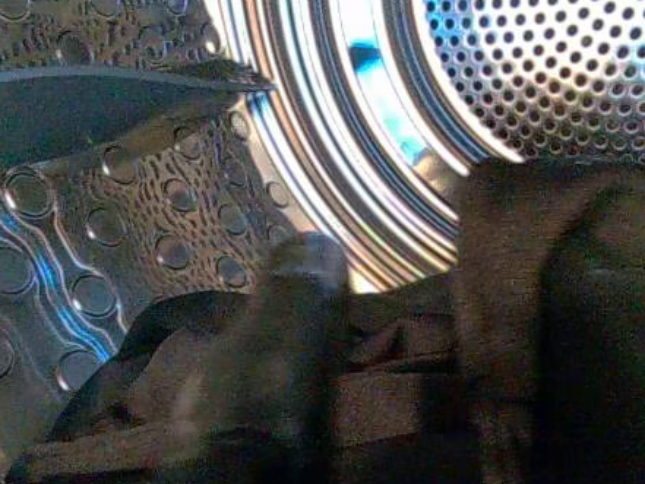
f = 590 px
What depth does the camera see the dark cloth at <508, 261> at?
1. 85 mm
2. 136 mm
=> 1
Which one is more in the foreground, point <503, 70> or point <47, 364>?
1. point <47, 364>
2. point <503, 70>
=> 1
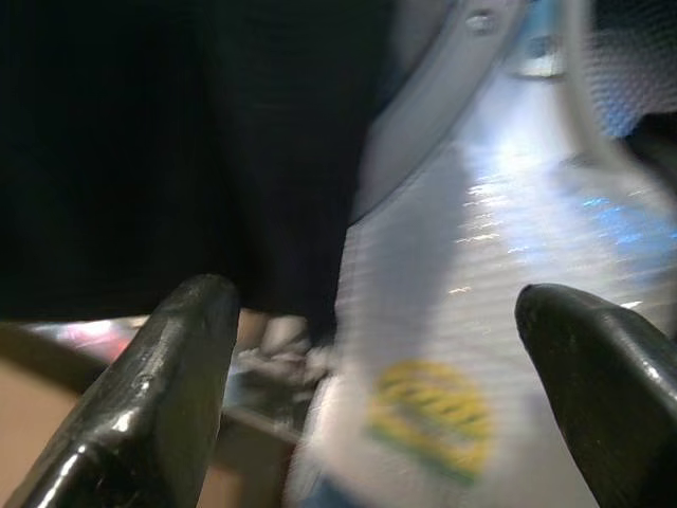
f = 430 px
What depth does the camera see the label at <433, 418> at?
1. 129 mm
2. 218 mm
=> 2
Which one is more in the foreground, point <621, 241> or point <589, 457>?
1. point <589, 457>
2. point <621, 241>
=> 1
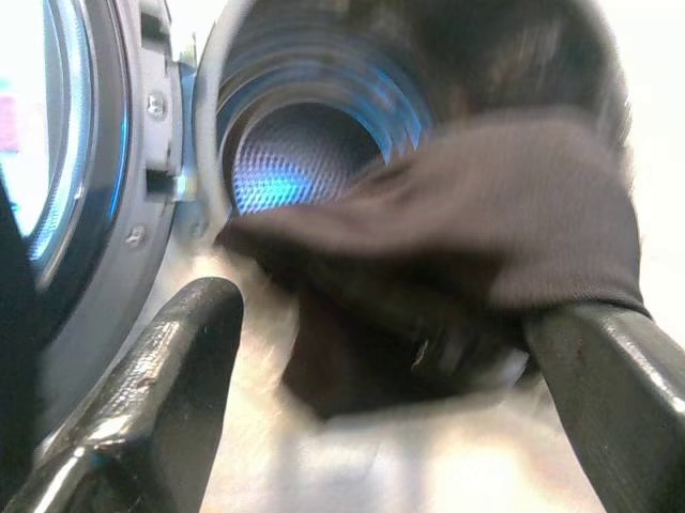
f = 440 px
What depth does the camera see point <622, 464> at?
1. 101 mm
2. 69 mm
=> 2
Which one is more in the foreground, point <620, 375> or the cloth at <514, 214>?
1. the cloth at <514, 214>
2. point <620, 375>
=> 2
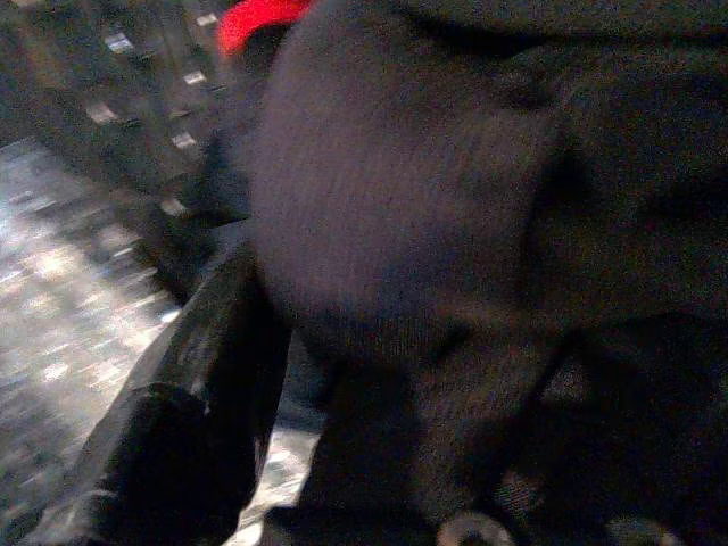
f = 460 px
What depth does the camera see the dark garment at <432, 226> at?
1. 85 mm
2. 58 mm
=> 2
